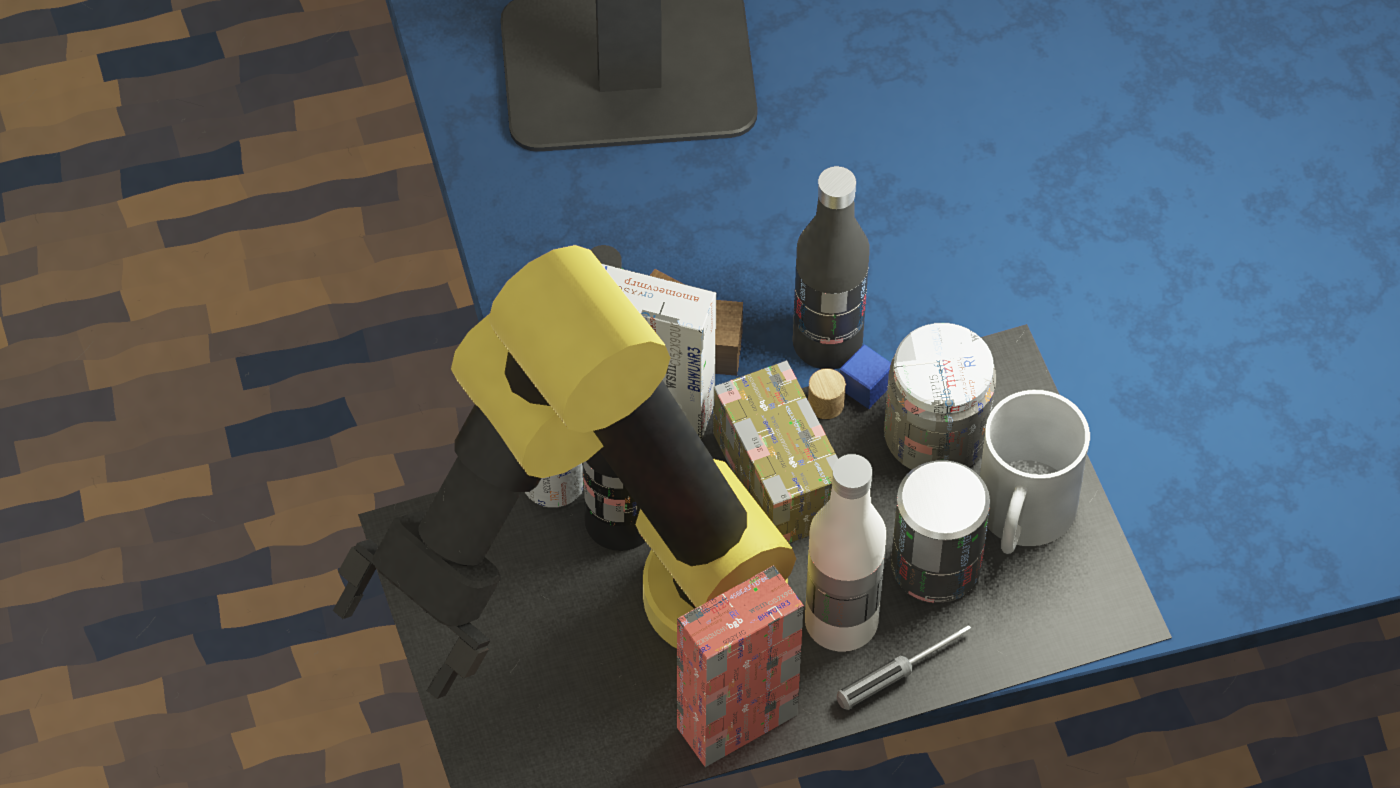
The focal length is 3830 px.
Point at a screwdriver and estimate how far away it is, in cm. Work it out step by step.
Position in the image: (885, 676)
Opposite edges: (839, 702), (969, 627)
Size in the image = √((969 − 839)² + (702 − 627)²) = 150 px
Real size ≈ 12.7 cm
Distance = focal length × real size ÷ size in the image = 3830 × 12.7 ÷ 150 = 324.3 cm
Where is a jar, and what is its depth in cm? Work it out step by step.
Position in the image: (939, 396)
Opposite edges: (935, 460), (946, 323)
Size in the image = √((946 − 935)² + (460 − 323)²) = 137 px
Real size ≈ 11.4 cm
Distance = focal length × real size ÷ size in the image = 3830 × 11.4 ÷ 137 = 318.7 cm
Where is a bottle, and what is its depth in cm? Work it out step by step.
Position in the image: (831, 276)
Opposite edges: (796, 265), (867, 270)
Size in the image = √((867 − 796)² + (270 − 265)²) = 71 px
Real size ≈ 5.8 cm
Distance = focal length × real size ÷ size in the image = 3830 × 5.8 ÷ 71 = 312.9 cm
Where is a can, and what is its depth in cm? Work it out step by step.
Position in the image: (940, 531)
Opposite edges: (894, 527), (985, 536)
Size in the image = √((985 − 894)² + (536 − 527)²) = 91 px
Real size ≈ 7.3 cm
Distance = focal length × real size ÷ size in the image = 3830 × 7.3 ÷ 91 = 307.2 cm
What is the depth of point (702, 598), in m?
3.010
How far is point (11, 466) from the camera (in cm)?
405.5
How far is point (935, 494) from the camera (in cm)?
305.5
